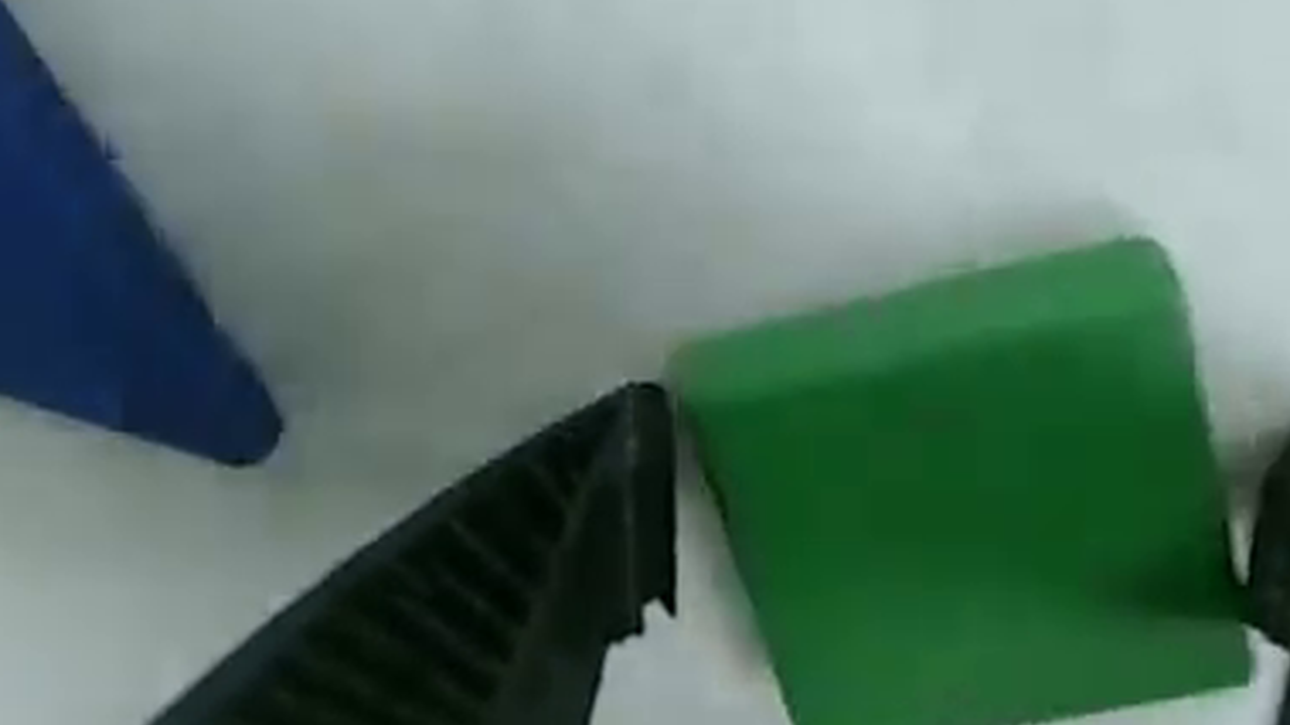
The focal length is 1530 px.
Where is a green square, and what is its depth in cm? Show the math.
Position in the image: (964, 471)
Edge pixels: (737, 557), (1213, 455)
Span in pixels = √((1213 - 737)² + (557 - 455)²) = 487 px
Actual span ≈ 3.5 cm
Depth = focal length · actual span / span in pixels = 1530 · 3.5 / 487 = 11.0 cm
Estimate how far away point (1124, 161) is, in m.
0.106
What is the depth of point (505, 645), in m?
0.098
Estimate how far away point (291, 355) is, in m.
0.117
